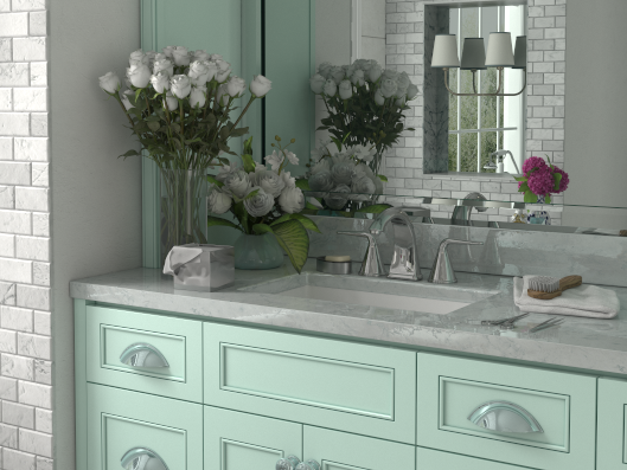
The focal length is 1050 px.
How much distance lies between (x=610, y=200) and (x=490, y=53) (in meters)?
0.53

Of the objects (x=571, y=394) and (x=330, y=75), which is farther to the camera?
(x=330, y=75)

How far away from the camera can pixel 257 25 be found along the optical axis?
3.32 meters

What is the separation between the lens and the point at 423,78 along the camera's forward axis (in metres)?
3.04

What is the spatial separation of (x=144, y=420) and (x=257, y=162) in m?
0.81

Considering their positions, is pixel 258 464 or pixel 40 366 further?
pixel 40 366

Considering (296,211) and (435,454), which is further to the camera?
(296,211)

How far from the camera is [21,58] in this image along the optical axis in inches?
110

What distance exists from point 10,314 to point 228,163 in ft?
2.39

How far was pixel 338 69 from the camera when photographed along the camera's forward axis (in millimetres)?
3195

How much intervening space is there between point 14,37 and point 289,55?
0.87m

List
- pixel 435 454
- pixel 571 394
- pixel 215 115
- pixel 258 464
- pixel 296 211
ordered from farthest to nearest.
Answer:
pixel 296 211 → pixel 215 115 → pixel 258 464 → pixel 435 454 → pixel 571 394

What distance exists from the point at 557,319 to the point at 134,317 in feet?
3.59

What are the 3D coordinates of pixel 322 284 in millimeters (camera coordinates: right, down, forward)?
(27, 141, 3026)

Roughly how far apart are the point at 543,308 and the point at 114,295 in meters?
1.12

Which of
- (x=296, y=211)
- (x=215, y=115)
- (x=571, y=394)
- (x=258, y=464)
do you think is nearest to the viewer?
(x=571, y=394)

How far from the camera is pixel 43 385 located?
2.88m

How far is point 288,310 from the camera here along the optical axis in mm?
2503

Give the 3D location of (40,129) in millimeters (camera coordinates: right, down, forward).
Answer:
(-725, -281, 2789)

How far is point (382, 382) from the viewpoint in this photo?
2400mm

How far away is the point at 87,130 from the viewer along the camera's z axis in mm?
2898

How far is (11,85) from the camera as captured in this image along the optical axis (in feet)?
9.30

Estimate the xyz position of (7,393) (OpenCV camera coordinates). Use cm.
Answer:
(-85, 44, 296)
